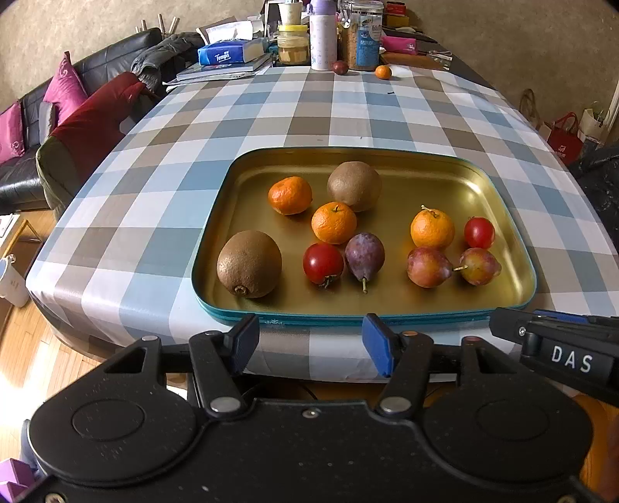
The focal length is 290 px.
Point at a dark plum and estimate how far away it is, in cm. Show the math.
Position in the image: (365, 254)
Edge pixels: (353, 274), (376, 236)
Span in pixels = sqrt((376 - 353)^2 + (274 - 236)^2) = 44 px
Real span ≈ 3.8 cm
Depth = focal length * real span / span in pixels = 290 * 3.8 / 44 = 25.0 cm
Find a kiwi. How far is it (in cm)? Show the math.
Position in the image: (250, 263)
Edge pixels: (218, 256), (281, 271)
Span in pixels = sqrt((281 - 218)^2 + (271 - 256)^2) = 65 px
Real span ≈ 5.3 cm
Depth = focal length * real span / span in pixels = 290 * 5.3 / 65 = 23.6 cm
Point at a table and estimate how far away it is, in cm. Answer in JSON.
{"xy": [186, 163], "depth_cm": 38.7}
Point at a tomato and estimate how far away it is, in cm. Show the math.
Position in the image: (323, 264)
Edge pixels: (309, 247), (335, 279)
Span in pixels = sqrt((335 - 309)^2 + (279 - 247)^2) = 41 px
Real span ≈ 3.6 cm
Depth = focal length * real span / span in pixels = 290 * 3.6 / 41 = 25.5 cm
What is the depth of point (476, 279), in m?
0.23
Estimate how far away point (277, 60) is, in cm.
69.6
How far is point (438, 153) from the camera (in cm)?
38.3
